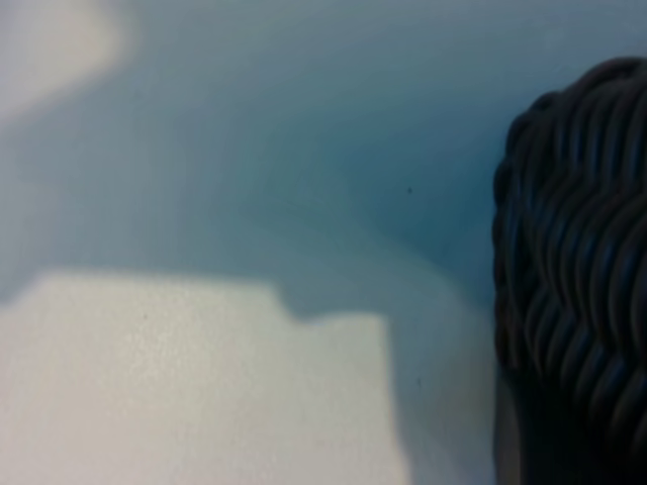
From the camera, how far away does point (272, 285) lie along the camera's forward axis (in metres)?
0.144

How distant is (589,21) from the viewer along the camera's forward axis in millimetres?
153

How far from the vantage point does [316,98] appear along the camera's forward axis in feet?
0.445

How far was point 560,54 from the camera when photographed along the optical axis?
153mm

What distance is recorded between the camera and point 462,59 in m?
0.144
